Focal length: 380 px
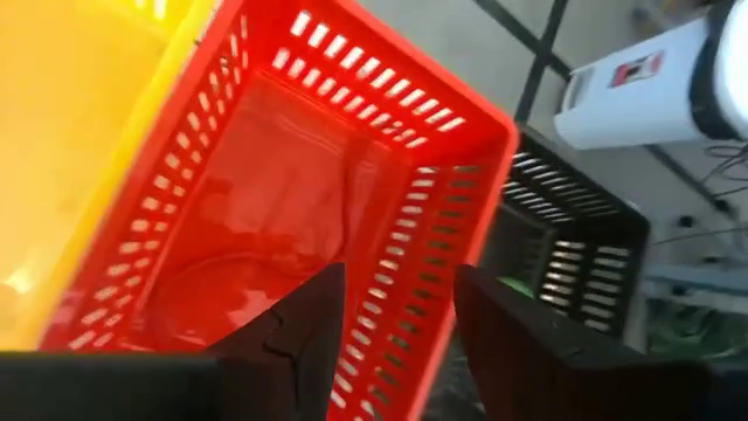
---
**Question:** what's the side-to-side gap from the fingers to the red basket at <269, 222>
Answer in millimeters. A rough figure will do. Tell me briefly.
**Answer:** Best guess: 55 mm left.

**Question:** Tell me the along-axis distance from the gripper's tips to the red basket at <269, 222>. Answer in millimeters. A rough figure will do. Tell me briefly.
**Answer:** Still 59 mm.

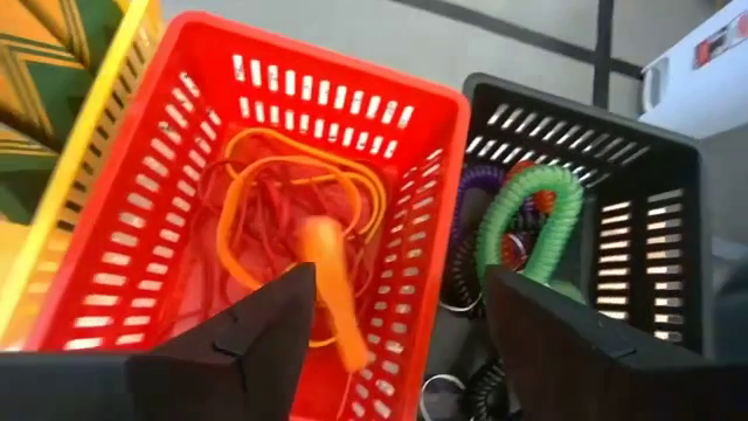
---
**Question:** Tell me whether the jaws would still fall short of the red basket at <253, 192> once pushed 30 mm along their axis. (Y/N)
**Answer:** Y

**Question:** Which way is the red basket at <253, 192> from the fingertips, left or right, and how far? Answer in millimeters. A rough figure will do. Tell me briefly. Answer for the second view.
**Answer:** 66 mm left, approximately.

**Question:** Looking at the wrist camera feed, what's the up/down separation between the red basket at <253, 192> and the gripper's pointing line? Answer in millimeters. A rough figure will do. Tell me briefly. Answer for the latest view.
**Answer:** About 2 mm up.

